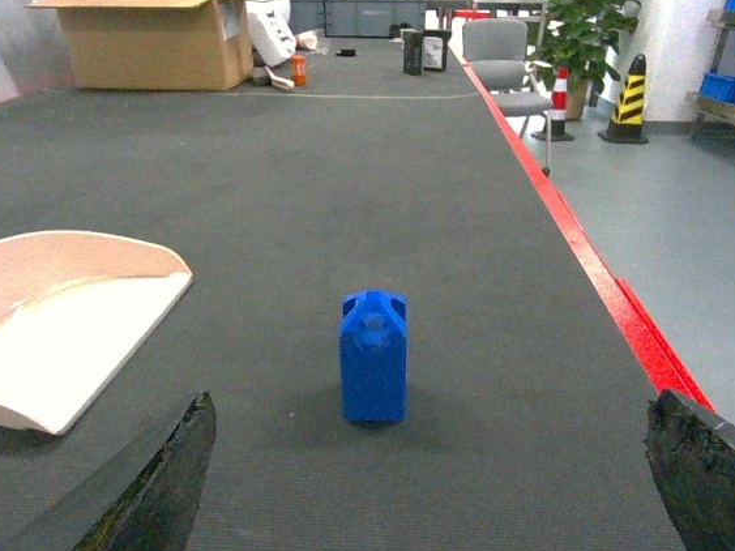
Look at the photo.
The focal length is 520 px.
distance from camera to point column 299, row 206? Reply in plain English.
=> By my estimate, point column 299, row 206 is 758mm from the camera.
At what distance from the camera does point column 658, row 432 appear? Reply in plain English.
=> Relative to the camera, point column 658, row 432 sits at a depth of 93mm.
Estimate the distance that separates point column 658, row 432 and point column 524, row 274. Reply in plain English.
=> From point column 658, row 432 to point column 524, row 274 it is 499mm.
If you measured from the camera, would point column 135, row 465 or point column 440, row 214 be closer? Reply in plain English.
=> In this photo, of point column 135, row 465 and point column 440, row 214, the one closer to the camera is point column 135, row 465.
please estimate depth for point column 524, row 274
Reply in plain English.
=> From the viewpoint of this photo, point column 524, row 274 is 576mm away.
What's the range from the camera to point column 62, row 431? Reply in plain English.
=> The distance from the camera to point column 62, row 431 is 370mm.
Let me check the distance from point column 255, row 310 to point column 62, row 431. Reply in plain English.
=> Point column 62, row 431 lies at a distance from point column 255, row 310 of about 194mm.
